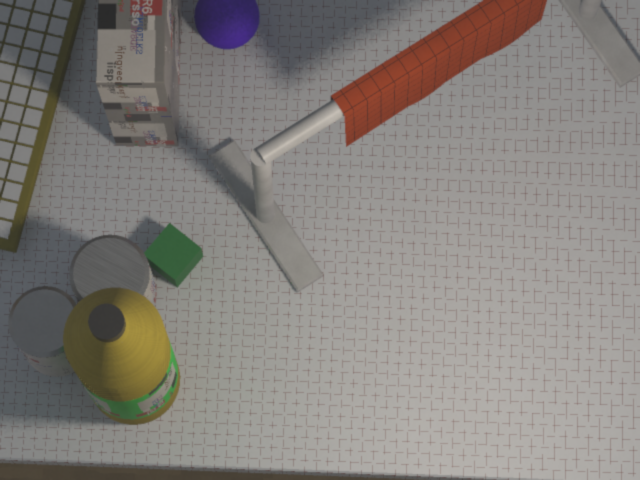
1. Guess how far the bottle at [122, 355] is from the lens. Answer in m. Tell me briefly.
Close to 1.94 metres.
2. Find the distance between the ball at [227, 22] and the camera. Answer in m. Tell me briefly.
Roughly 2.22 metres.
3. Using depth, how far is the can at [42, 328] from point [159, 139] in m? Tell me briefly.
~0.24 metres
